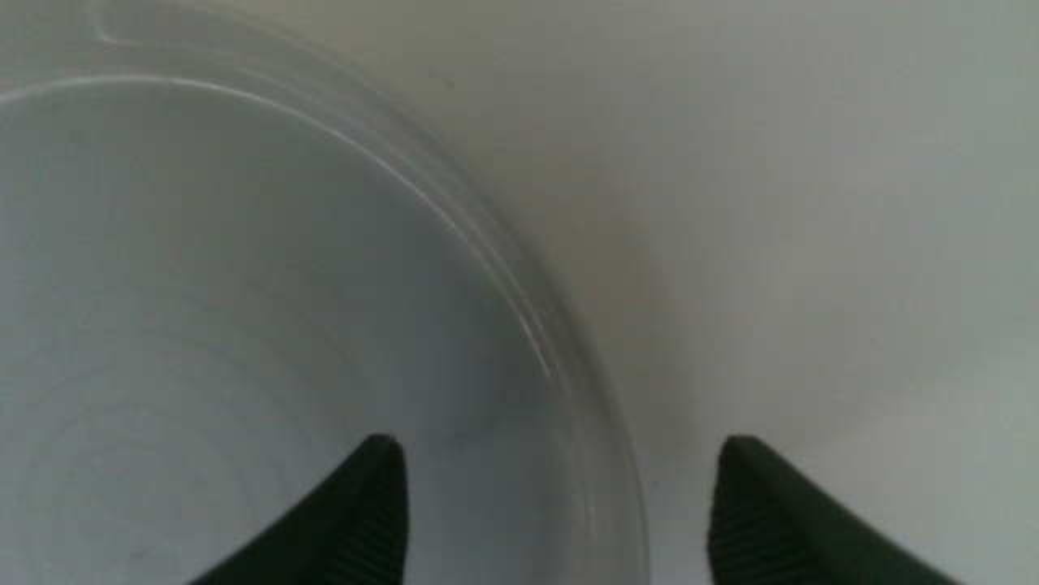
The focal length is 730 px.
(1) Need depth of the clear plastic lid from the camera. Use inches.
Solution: 5.8 inches
